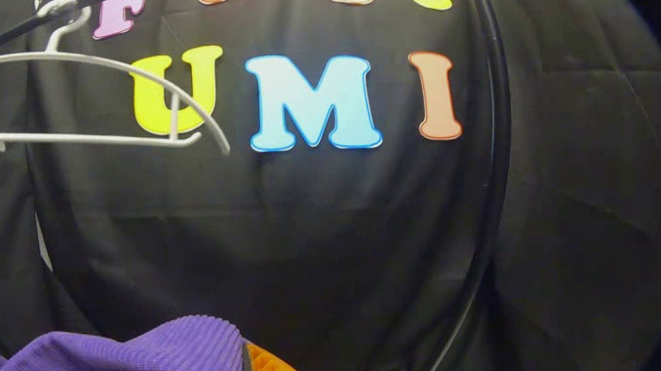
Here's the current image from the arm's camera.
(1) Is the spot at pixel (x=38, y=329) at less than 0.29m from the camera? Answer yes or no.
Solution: No
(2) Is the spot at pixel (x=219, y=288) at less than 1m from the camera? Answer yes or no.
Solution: Yes
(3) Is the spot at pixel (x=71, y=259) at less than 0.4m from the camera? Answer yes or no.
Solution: No
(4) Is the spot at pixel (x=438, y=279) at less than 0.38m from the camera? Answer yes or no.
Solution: No
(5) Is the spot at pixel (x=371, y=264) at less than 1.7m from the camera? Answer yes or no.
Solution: Yes
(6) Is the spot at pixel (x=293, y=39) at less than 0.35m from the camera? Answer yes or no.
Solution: No
